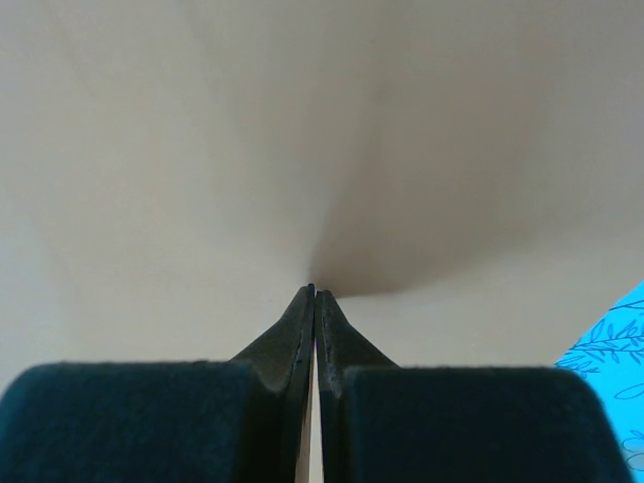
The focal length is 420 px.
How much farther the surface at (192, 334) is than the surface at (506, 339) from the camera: 4.3 cm.
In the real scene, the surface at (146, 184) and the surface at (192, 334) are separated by 7.3 cm, point to point.
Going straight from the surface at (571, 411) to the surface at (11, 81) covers 17.9 cm.
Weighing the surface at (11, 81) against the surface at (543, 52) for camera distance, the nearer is the surface at (543, 52).
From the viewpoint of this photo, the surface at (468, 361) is 15.3 cm away.
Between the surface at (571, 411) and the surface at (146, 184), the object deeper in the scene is the surface at (146, 184).
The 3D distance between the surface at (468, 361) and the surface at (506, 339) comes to 1.7 cm.
